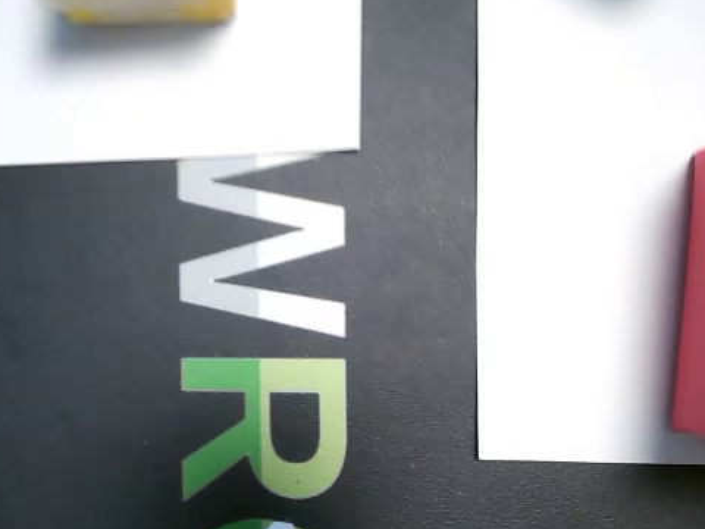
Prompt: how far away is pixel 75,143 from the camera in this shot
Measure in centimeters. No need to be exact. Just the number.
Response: 12

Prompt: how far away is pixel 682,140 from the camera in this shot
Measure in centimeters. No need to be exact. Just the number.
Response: 12

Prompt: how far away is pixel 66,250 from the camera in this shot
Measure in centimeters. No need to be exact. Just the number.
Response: 12

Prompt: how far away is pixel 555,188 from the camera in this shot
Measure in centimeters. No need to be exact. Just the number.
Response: 12

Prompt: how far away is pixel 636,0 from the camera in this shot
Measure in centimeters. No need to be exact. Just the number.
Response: 12

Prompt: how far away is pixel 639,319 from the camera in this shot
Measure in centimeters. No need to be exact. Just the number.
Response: 12

